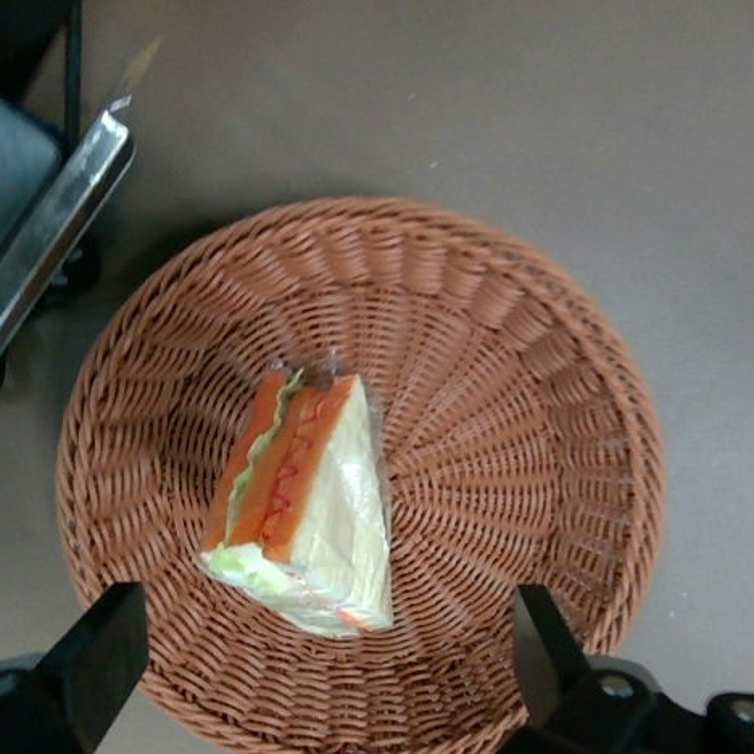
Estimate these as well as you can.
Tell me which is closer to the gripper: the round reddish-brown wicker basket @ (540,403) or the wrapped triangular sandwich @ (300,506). the wrapped triangular sandwich
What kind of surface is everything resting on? Everything is resting on a plain grey-brown surface.
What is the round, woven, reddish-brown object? A wicker basket
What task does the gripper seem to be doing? Picking up or placing food
